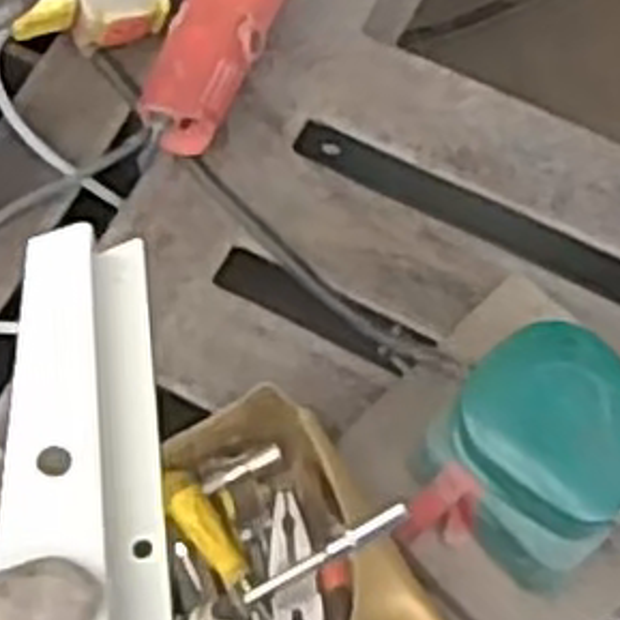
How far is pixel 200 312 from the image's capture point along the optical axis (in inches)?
36.92

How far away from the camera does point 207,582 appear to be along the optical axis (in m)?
0.841

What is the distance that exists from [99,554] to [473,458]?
0.376 meters

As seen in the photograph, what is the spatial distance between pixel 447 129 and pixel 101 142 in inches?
9.67

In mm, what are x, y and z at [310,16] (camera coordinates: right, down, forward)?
(0, -215, 1019)

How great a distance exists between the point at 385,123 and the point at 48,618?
2.107 ft

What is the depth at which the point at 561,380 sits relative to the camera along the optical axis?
2.541 feet

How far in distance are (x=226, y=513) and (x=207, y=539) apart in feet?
0.080

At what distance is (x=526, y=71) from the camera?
1.539 m

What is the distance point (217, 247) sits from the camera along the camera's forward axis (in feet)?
3.127

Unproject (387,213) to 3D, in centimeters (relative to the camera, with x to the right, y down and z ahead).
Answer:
(5.3, -6.7, 97.0)

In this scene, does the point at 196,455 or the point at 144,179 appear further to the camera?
the point at 144,179

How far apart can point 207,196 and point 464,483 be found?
11.26 inches

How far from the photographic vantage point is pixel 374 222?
96.7 centimetres

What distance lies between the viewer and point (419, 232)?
964mm

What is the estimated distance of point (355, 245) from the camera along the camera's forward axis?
960 millimetres

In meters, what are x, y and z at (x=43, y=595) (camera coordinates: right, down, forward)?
(-0.079, 0.085, 0.417)

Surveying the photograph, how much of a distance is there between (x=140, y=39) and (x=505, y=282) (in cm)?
31.3

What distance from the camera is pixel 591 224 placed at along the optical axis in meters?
0.973
